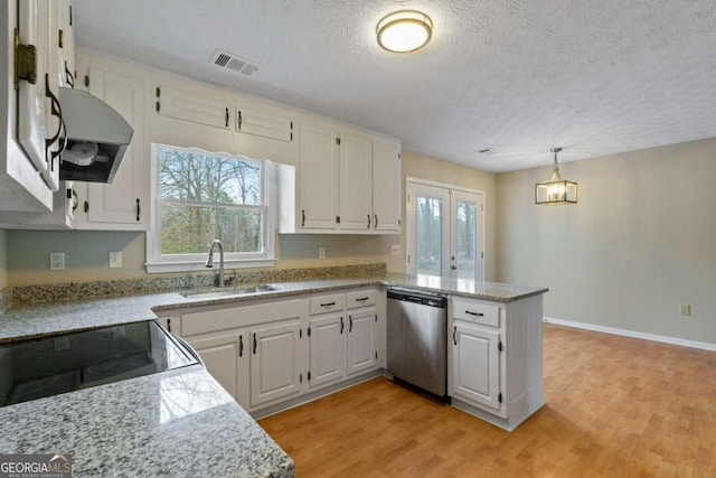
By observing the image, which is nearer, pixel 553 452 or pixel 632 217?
pixel 553 452

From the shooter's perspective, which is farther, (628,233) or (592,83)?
(628,233)

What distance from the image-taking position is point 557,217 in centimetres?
495

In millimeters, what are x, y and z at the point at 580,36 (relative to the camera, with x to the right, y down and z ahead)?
(1246, -1136, 1882)

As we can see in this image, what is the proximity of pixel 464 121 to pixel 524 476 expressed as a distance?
110 inches

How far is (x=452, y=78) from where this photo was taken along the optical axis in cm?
238

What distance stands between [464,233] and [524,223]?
1.03 meters

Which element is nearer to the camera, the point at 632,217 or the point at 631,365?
the point at 631,365

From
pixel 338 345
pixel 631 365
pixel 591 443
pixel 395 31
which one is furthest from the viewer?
pixel 631 365

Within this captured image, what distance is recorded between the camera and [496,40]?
1.92m

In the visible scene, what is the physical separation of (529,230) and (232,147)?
4589 mm

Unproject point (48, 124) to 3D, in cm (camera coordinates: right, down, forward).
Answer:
(-66, -24, 71)

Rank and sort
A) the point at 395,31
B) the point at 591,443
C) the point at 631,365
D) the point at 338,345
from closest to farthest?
1. the point at 395,31
2. the point at 591,443
3. the point at 338,345
4. the point at 631,365

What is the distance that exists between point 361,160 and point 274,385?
7.05ft

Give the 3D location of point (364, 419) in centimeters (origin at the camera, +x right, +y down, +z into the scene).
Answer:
(4, 127, 236)

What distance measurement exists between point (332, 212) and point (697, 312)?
4.30 meters

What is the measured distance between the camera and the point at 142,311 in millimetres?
1778

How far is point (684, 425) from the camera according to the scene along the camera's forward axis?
2.27 m

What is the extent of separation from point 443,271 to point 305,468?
3.39 m

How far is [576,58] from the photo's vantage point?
6.91 feet

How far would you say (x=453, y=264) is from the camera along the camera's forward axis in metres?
4.86

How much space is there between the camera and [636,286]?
13.9 feet

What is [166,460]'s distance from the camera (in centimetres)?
58
